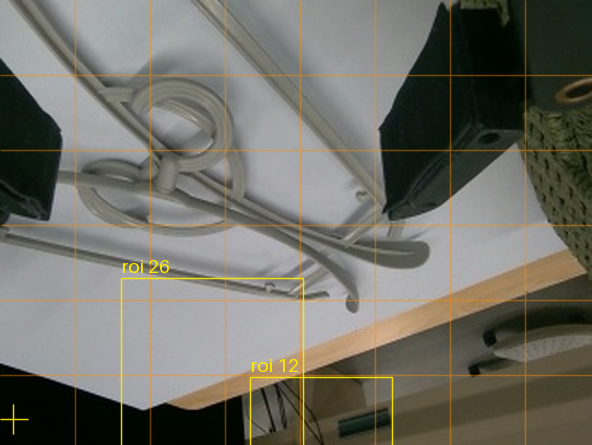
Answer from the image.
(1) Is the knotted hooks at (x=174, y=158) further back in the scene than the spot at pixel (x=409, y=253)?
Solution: no
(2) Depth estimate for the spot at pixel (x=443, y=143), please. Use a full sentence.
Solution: The camera sees the spot at pixel (x=443, y=143) at a depth of 7.4 centimeters.
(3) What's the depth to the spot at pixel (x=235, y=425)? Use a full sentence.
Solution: The spot at pixel (x=235, y=425) is at a depth of 151.7 centimeters.
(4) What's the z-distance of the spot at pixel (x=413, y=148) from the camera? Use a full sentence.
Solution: Measured from the camera, the spot at pixel (x=413, y=148) is 8.5 centimeters away.
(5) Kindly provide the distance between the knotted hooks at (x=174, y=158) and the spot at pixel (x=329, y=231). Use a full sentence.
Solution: The estimated distance from the spot at pixel (x=329, y=231) to the knotted hooks at (x=174, y=158) is 14.7 centimeters.
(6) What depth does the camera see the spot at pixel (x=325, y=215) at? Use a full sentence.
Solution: Looking through the camera, the spot at pixel (x=325, y=215) is about 33.4 centimeters away.
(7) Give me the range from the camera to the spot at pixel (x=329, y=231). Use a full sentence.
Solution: From where the picture was taken, the spot at pixel (x=329, y=231) is about 34.7 centimeters away.
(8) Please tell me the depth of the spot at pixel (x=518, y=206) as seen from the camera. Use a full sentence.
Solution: The spot at pixel (x=518, y=206) is at a depth of 34.3 centimeters.
